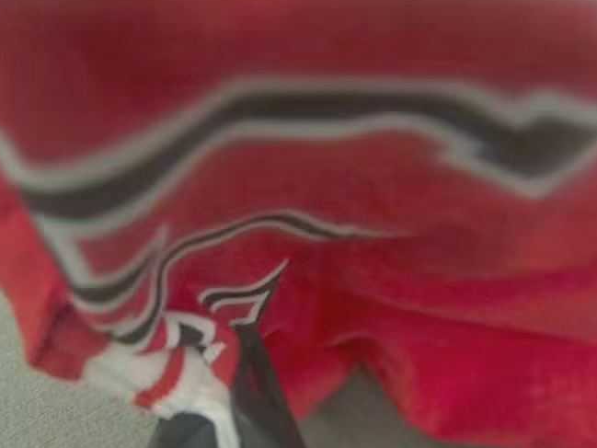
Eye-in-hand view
1. Find the depth of point (51, 433). Answer in metres.
The depth at point (51, 433) is 0.137 metres.
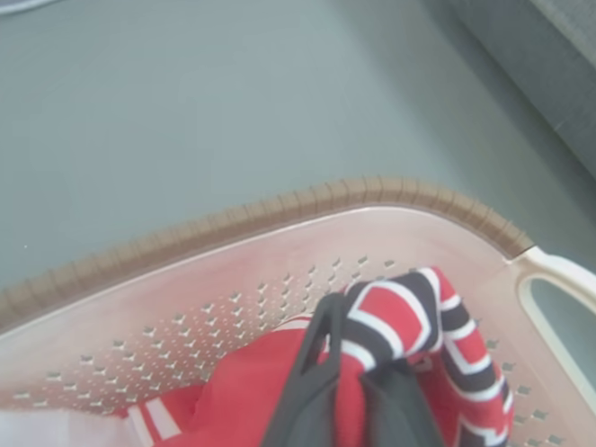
2. Find the depth of point (336, 113). Answer in metres.
The depth at point (336, 113) is 0.394 metres.
